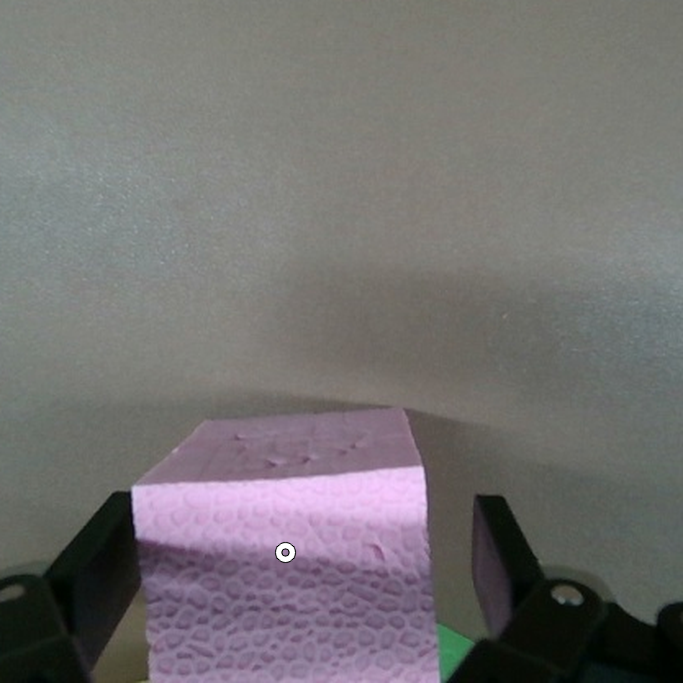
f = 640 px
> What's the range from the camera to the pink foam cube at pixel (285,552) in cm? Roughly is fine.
around 13 centimetres
